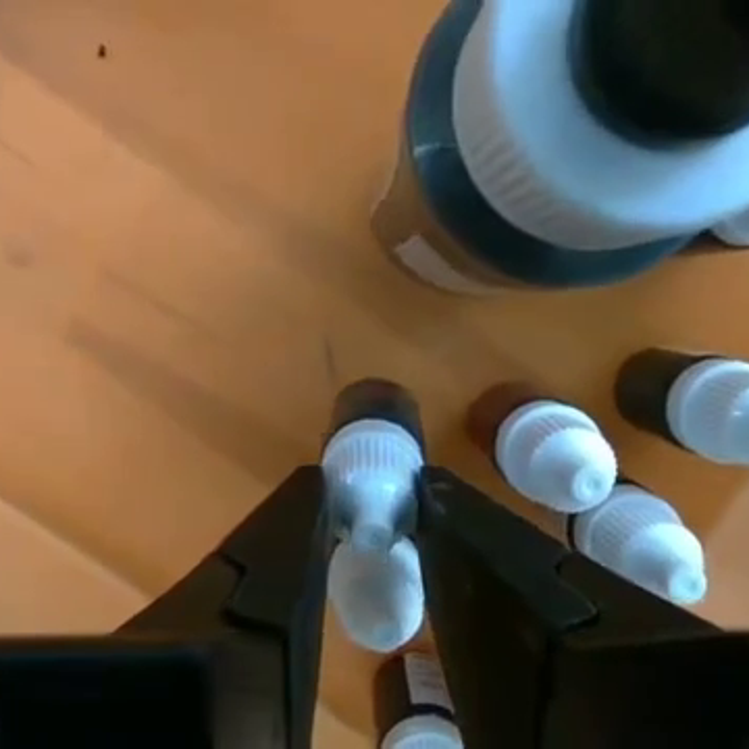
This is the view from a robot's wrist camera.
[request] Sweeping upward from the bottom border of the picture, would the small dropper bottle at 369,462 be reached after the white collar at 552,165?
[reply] no
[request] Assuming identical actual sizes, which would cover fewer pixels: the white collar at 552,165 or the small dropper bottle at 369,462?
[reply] the small dropper bottle
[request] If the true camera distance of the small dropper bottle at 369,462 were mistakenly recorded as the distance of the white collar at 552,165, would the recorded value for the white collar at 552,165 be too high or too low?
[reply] too high
